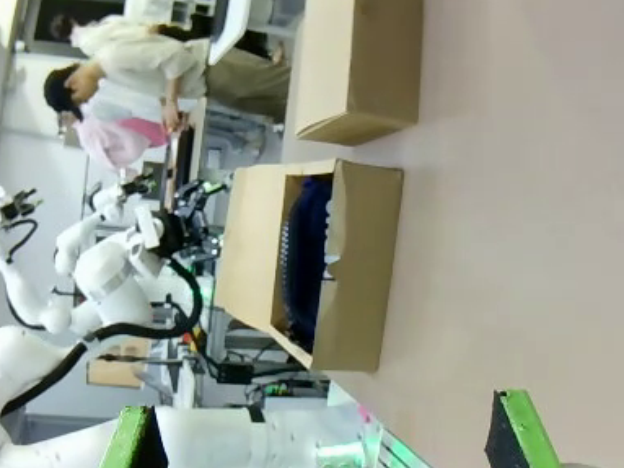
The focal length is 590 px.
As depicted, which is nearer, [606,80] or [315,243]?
[606,80]

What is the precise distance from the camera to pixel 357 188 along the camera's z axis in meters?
0.661

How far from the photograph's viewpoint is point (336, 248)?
0.657 m

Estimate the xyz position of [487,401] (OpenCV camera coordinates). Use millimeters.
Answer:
(153, 143, 484)

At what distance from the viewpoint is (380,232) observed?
2.209 ft

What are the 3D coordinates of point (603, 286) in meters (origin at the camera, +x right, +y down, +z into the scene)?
(0.202, 0.034, 0.378)

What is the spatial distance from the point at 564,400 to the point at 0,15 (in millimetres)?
5777

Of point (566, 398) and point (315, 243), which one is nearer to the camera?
point (566, 398)

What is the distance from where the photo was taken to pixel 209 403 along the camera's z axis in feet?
8.391

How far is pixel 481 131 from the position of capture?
54.1cm

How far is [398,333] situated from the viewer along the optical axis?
65.4cm

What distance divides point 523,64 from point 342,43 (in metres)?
0.238

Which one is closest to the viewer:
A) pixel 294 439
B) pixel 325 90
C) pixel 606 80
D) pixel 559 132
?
pixel 606 80

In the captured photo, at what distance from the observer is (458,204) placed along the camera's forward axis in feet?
1.864

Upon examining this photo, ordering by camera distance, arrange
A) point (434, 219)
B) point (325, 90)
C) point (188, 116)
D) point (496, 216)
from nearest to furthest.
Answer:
point (496, 216), point (434, 219), point (325, 90), point (188, 116)

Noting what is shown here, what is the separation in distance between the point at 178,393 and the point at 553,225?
2.432 meters

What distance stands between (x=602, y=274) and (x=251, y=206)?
62.1 centimetres

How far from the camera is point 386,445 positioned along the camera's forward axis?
2.975 ft

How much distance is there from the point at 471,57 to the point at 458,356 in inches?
11.44

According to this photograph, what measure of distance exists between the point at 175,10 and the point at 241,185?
422.7 centimetres

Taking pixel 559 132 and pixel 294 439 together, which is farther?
pixel 294 439

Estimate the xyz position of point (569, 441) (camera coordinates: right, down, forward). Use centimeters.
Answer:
(18.8, 14.8, 38.7)

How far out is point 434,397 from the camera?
1.862 ft
